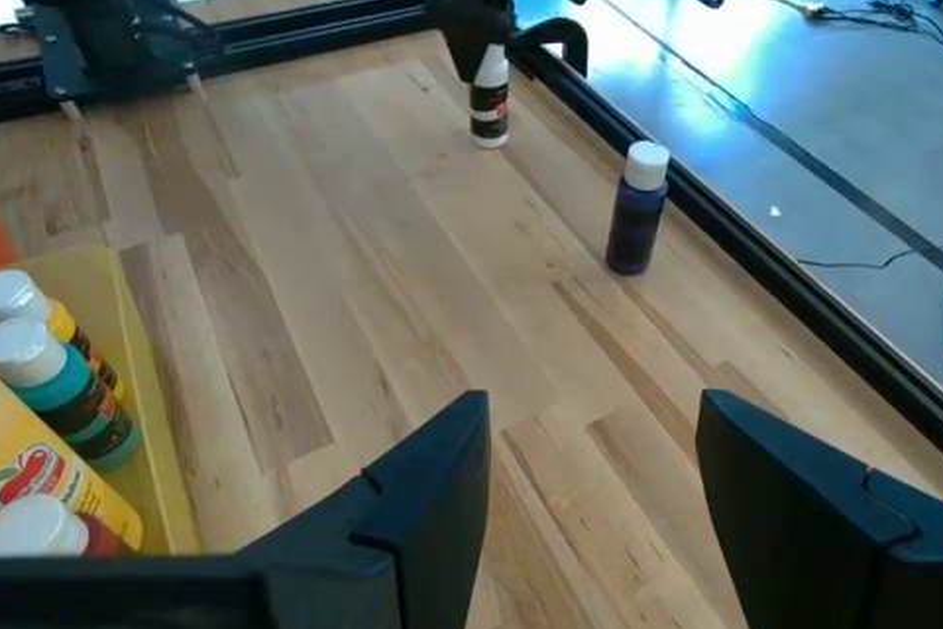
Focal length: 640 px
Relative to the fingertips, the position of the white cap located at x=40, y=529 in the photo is lower.
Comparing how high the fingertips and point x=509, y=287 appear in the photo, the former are lower.
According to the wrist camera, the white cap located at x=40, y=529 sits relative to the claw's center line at 10.6 cm down.
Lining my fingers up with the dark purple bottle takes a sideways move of 5.3 cm to the right.
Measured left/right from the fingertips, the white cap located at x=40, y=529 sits 19.9 cm to the left.
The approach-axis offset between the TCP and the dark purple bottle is 32.4 cm.
